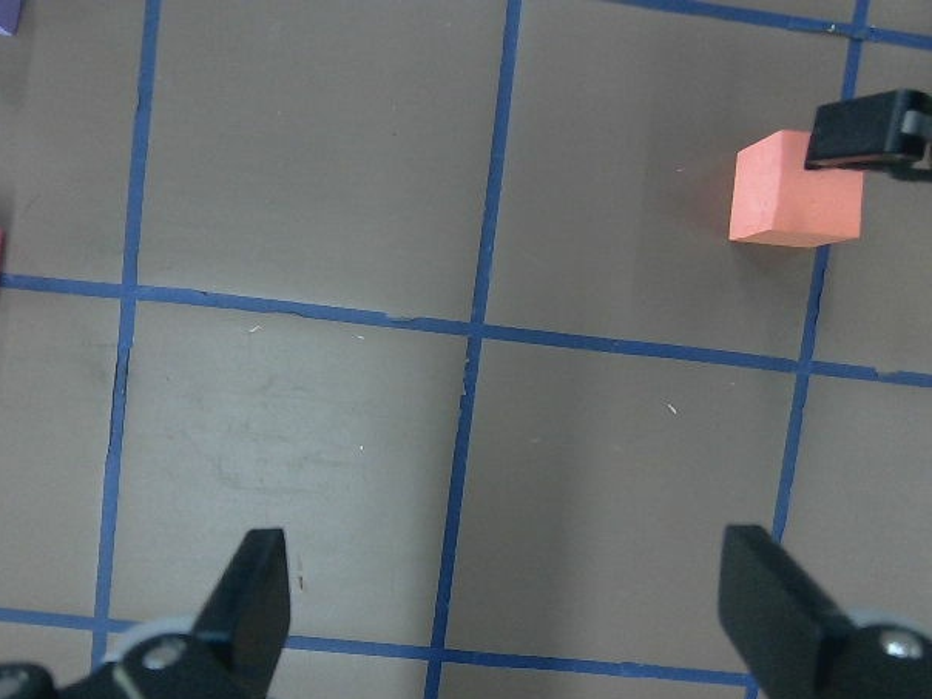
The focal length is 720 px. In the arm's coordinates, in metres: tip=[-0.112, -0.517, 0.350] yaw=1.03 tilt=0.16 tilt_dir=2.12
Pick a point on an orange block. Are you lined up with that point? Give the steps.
Orange block: at (789, 204)
Where the gripper would land: (441, 392)
Offset right in the picture ≈ 0.216 m
Offset up in the picture ≈ 0.120 m
Picture right, in the arm's axes = (cos(yaw), sin(yaw)) = (cos(1.03), sin(1.03)) = (0.515, 0.857)
Picture up, in the arm's axes = (-sin(yaw), cos(yaw)) = (-0.857, 0.515)
Move = offset right × picture right + offset up × picture up = 0.216 × (0.515, 0.857) + 0.120 × (-0.857, 0.515) = (0.008, 0.247) m
Goal = tip + move = (-0.112, -0.517) + (0.008, 0.247) = (-0.104, -0.270) m
Length of the move = √(0.008² + 0.247²) = 0.247 m
Lined up (within 0.02 m)? 0.247 ≥ 0.02, so no
